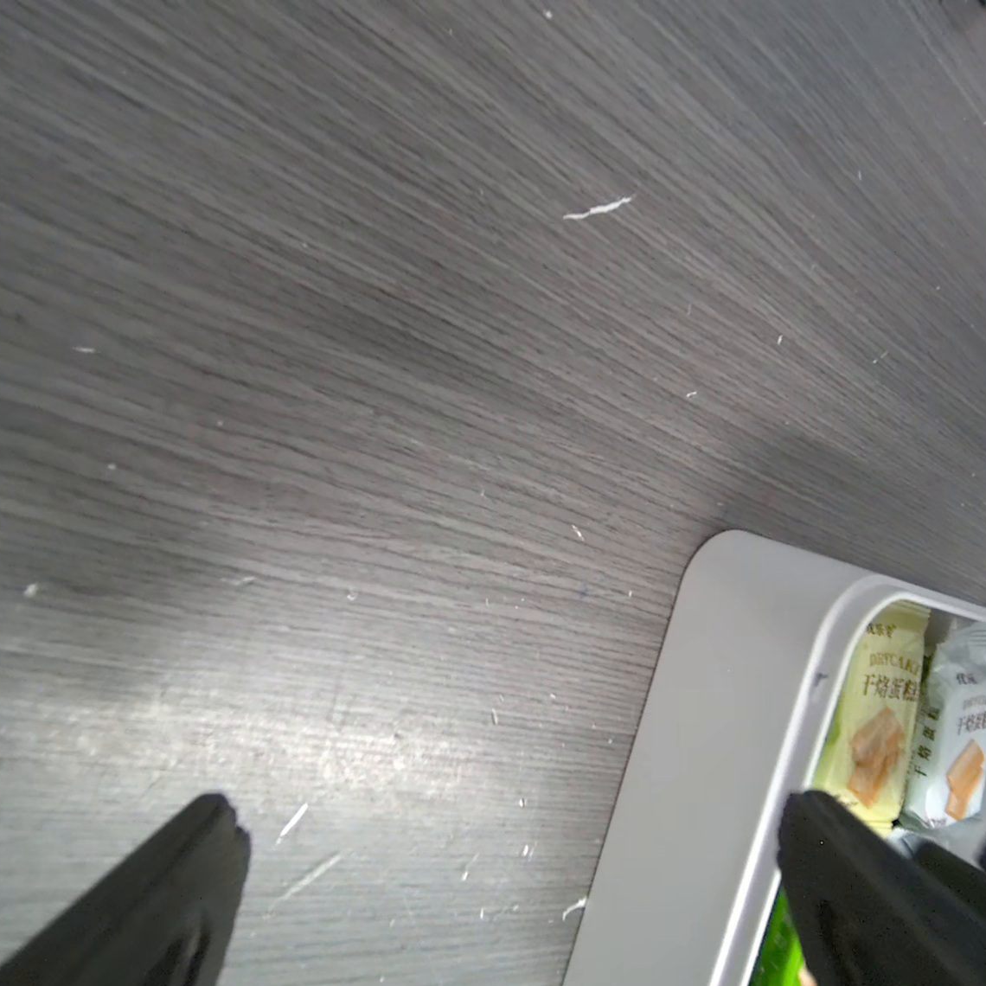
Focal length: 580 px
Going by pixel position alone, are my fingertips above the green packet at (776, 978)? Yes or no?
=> Yes.
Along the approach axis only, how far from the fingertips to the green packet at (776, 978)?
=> 5.4 centimetres.
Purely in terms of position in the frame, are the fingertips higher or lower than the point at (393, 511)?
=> Lower.
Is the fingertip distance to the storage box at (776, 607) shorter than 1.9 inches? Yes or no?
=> No.
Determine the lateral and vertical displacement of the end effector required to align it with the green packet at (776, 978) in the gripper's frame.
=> 10.4 centimetres to the right, 15.2 centimetres down.
